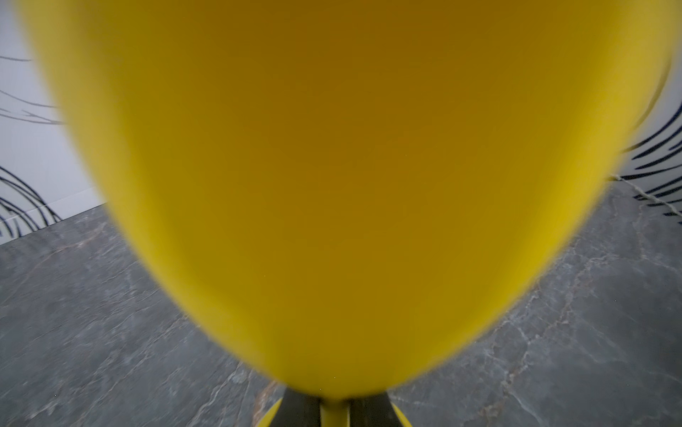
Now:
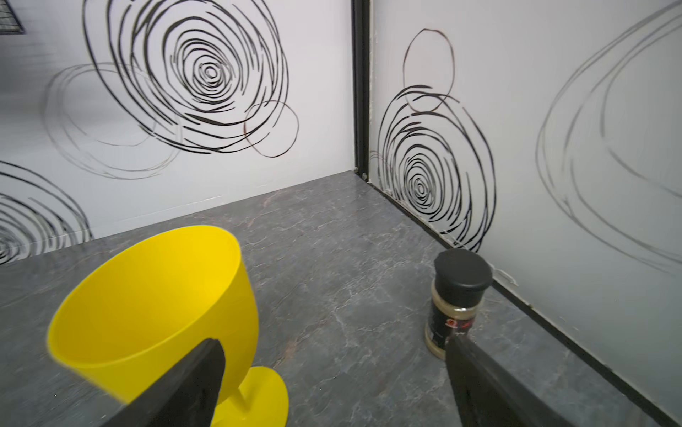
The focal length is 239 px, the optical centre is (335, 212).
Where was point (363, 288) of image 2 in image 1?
[546, 323]
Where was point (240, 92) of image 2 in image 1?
out of view
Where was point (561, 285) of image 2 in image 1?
out of view
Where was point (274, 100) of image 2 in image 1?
out of view
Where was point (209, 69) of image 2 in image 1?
out of view
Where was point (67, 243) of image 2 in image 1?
[24, 229]
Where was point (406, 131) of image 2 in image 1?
out of view
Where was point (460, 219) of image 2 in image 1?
out of view
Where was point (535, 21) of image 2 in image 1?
out of view
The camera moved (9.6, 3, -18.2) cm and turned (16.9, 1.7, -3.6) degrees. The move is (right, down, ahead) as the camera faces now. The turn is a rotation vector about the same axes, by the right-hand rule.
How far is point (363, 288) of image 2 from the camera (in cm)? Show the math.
Same point in image 1: (546, 323)
Lens distortion: small, but non-square pixels can throw off triangulation
Depth by eye ≈ 32.0 cm
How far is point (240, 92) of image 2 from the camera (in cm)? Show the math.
Same point in image 1: out of view, so can't triangulate
Depth by eye ≈ 49.6 cm
